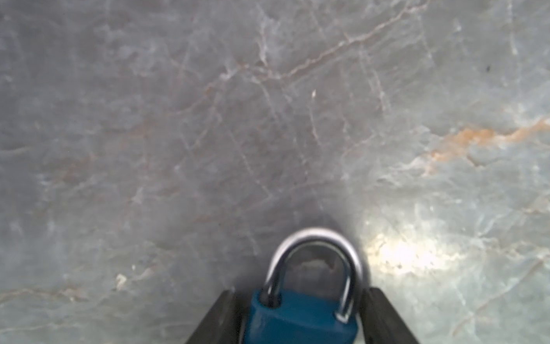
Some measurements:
**Find the distance between the surface at 214,104 and the camera.**
approximately 87 mm

**What's the distance from my viewpoint to the table at 121,88?**
approximately 88 mm

**Let me know whether the blue padlock at 295,340 is farther from the camera than 200 mm.**
no

**Along the viewing direction, how far away is the surface at 332,239?**
approximately 94 mm

**How far is the surface at 271,270 from where the picture was taken?**
approximately 95 mm

**Say the depth of the surface at 11,56.**
approximately 87 mm

**Estimate the distance between the camera and the surface at 547,138.**
approximately 83 mm

